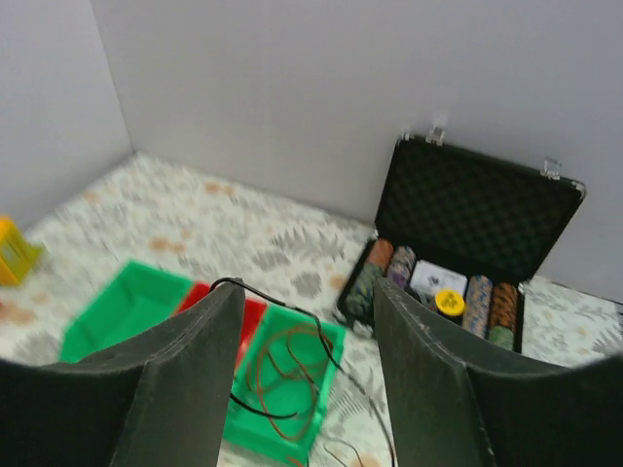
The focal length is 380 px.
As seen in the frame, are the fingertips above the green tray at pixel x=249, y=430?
Yes

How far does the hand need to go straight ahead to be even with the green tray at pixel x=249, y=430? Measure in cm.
About 3.8 centimetres

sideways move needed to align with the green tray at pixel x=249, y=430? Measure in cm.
Left: 7.6 centimetres

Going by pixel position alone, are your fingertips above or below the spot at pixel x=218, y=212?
Below

